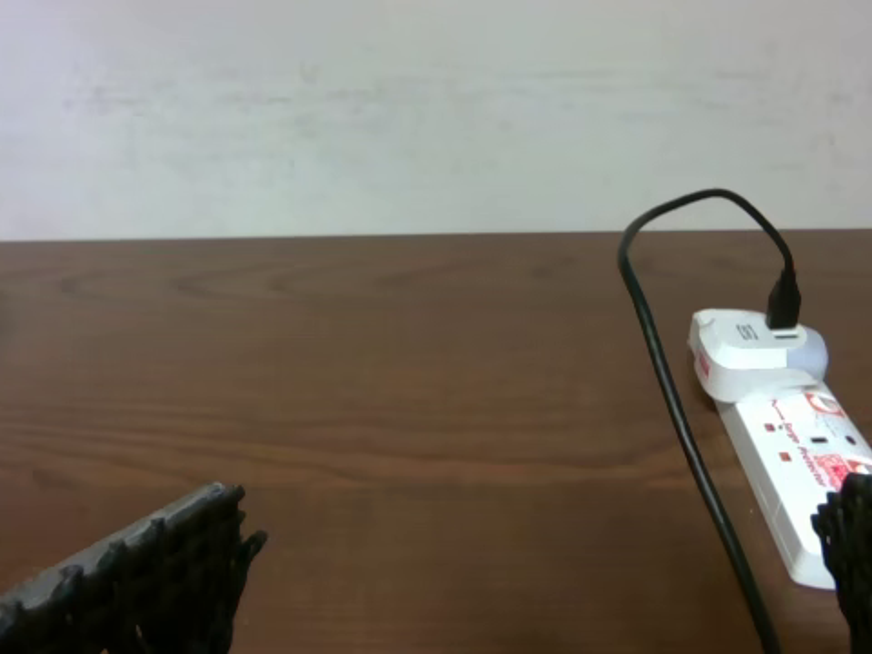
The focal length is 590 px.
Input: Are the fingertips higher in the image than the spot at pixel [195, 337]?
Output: No.
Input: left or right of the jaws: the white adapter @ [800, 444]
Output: Right.
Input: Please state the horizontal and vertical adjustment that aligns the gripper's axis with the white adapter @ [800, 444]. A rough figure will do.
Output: Right: 14 centimeters and down: 11 centimeters.
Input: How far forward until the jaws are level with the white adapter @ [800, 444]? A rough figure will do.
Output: 18 centimeters.
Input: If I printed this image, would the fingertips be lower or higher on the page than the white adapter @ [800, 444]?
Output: Lower.
